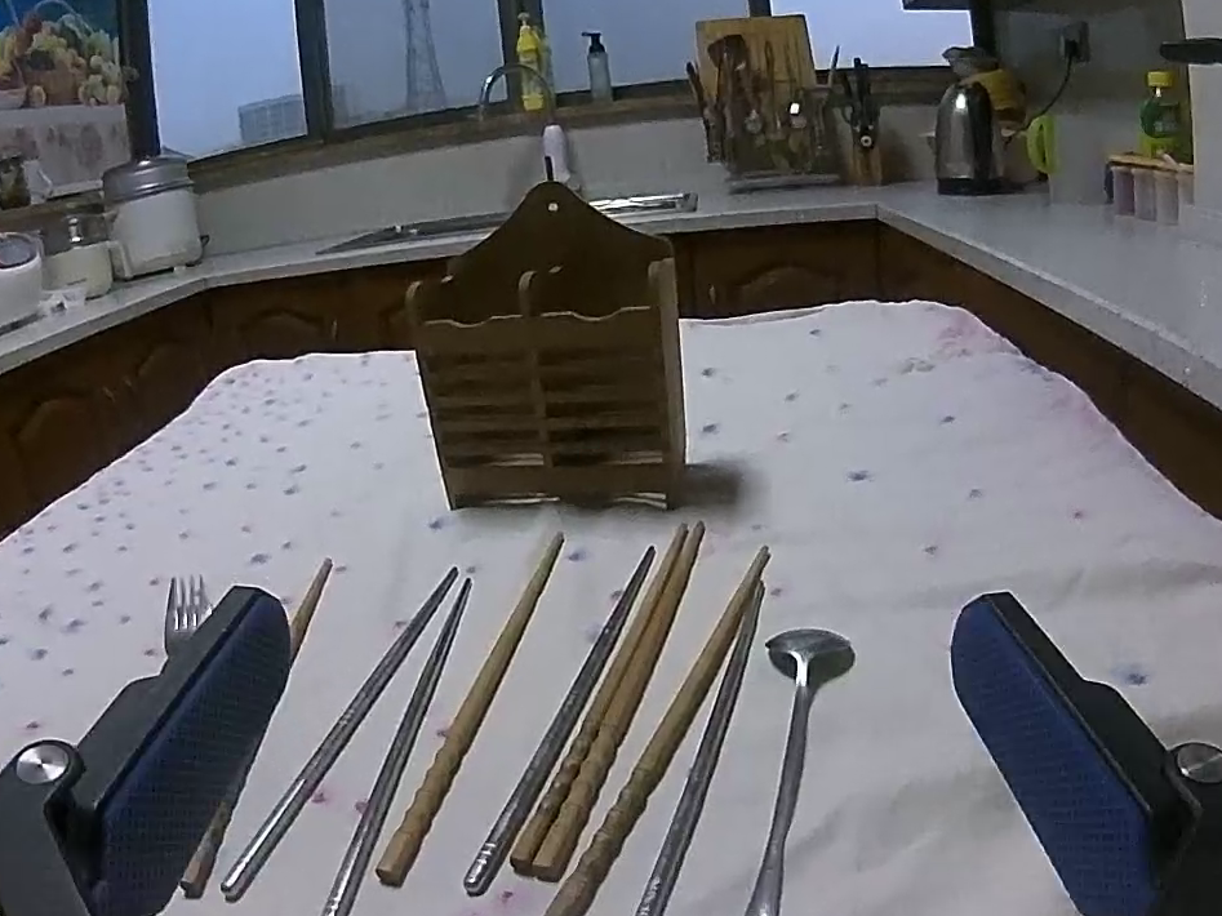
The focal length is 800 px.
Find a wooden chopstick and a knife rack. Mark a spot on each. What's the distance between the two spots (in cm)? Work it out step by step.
Wooden chopstick: pixel (403, 850), depth ≈ 20.3 cm
Knife rack: pixel (546, 343), depth ≈ 41.3 cm
Offset across the image ≈ 16.1 cm
Depth offset = 41.3 − 20.3 = 21.0 cm
Distance = √(offset across the image² + depth offset²) = √(16.1² + 21.0²) = 26.5 cm
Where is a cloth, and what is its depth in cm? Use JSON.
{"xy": [905, 459], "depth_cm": 44.1}
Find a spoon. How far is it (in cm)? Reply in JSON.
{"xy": [811, 658], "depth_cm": 27.6}
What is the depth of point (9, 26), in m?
1.505
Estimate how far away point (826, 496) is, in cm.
41.1
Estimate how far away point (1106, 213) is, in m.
1.017
